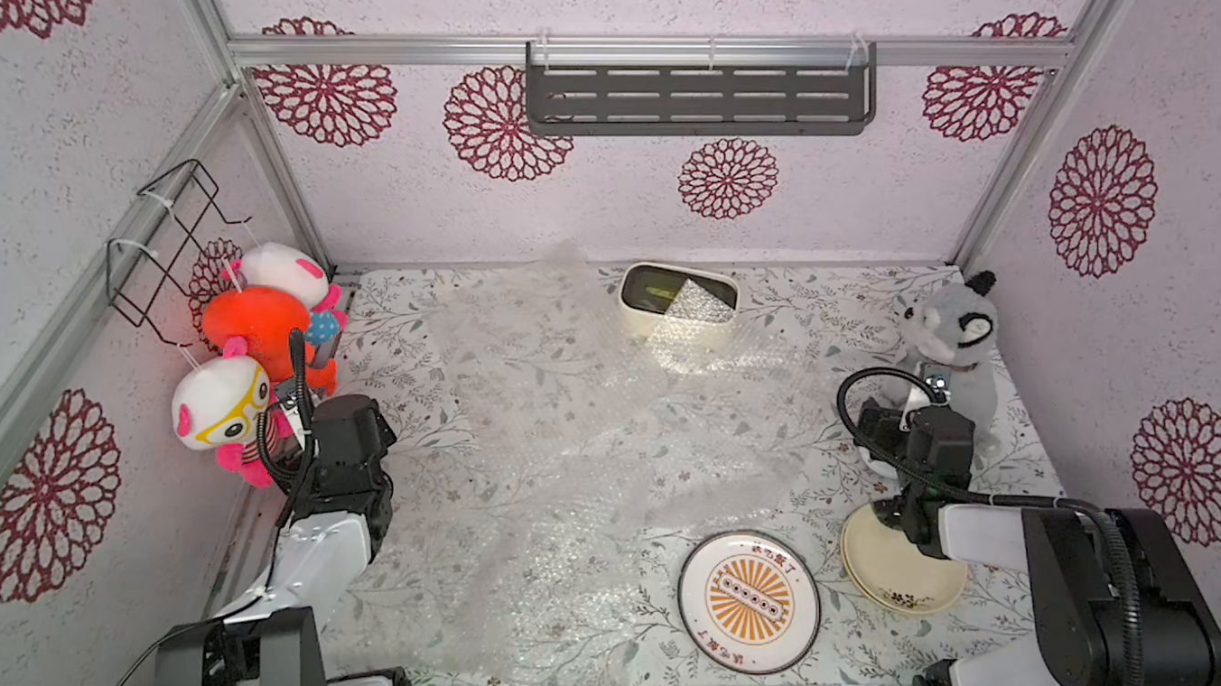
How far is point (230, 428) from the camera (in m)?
0.823
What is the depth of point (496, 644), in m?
0.815
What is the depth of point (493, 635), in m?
0.822
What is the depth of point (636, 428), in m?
1.023
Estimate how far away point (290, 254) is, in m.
0.955
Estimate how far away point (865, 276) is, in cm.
124.0
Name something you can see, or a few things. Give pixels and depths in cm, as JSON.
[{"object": "white pink plush top", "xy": [274, 264], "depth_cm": 95.9}, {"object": "grey raccoon plush toy", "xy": [949, 335], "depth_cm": 89.5}]
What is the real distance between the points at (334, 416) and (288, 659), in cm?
28.9
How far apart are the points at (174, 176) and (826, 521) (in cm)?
95.5
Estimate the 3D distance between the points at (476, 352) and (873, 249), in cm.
75.6
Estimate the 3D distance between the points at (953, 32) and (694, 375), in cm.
62.1
